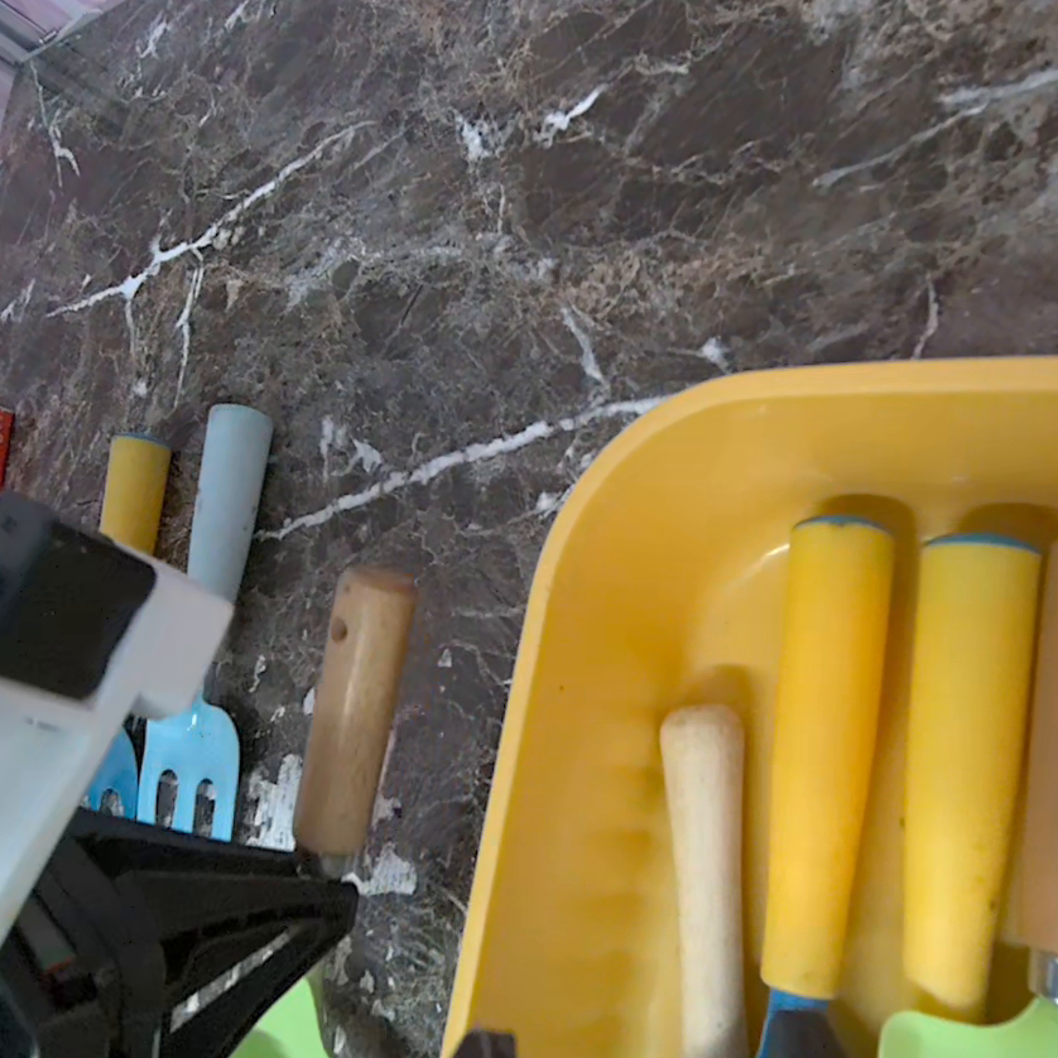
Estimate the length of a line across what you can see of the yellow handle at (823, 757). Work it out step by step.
Actual span ≈ 2.2 cm
Opposite edges: (773, 753), (871, 762)
Span in pixels = √((871 - 773)² + (762 - 753)²) = 98 px
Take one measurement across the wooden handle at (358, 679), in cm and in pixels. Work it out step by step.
Actual span ≈ 8.2 cm
Opposite edges: (325, 857), (380, 568)
Span in pixels = √((380 - 325)² + (857 - 568)²) = 294 px
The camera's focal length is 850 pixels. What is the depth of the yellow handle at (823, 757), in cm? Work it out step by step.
Distance = focal length · actual span / span in pixels = 850 · 2.2 / 98 = 19.1 cm
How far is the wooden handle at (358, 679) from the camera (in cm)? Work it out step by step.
Distance = focal length · actual span / span in pixels = 850 · 8.2 / 294 = 23.7 cm
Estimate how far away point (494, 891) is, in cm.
18.8
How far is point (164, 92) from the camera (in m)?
0.496
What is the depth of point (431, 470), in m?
0.319
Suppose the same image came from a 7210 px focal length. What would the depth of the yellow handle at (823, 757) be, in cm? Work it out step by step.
Distance = focal length · actual span / span in pixels = 7210 · 2.2 / 98 = 161.9 cm
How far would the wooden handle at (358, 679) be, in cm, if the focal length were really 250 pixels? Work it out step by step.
Distance = focal length · actual span / span in pixels = 250 · 8.2 / 294 = 7.0 cm
